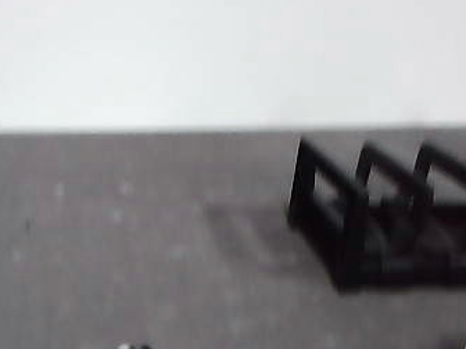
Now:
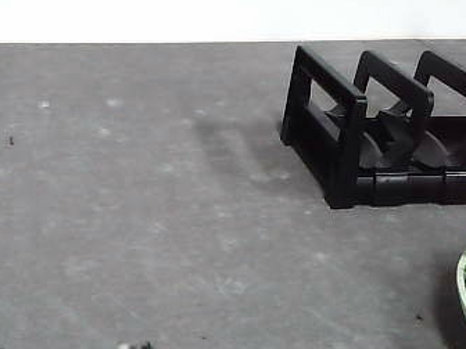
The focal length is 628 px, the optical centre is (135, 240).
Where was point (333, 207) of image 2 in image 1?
[340, 292]
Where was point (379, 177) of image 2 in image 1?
[384, 265]
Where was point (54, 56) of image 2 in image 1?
[69, 144]
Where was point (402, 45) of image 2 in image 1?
[404, 132]
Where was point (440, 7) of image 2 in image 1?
[437, 97]
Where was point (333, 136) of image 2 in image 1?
[337, 225]
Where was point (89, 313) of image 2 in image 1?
out of view
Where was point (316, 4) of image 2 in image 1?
[318, 95]
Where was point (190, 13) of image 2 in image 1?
[198, 103]
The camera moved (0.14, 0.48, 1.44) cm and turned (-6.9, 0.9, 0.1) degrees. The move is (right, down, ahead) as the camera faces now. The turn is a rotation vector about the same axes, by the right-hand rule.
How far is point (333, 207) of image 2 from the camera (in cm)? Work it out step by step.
Match in image 1: (340, 292)
Lens distortion: small
With the camera's turn undone = (340, 292) rotated by (6.9, -0.9, -0.1) degrees = (329, 216)
Parallax in y = 216 - 207 = 9 px, too small to triangulate
Depth by eye ~ 43.4 cm
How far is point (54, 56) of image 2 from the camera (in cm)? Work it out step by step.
Match in image 1: (69, 144)
Lens distortion: small
With the camera's turn undone = (69, 144) rotated by (6.9, -0.9, -0.1) degrees = (57, 65)
Parallax in y = 65 - 56 = 9 px, too small to triangulate
Depth by eye ~ 70.4 cm
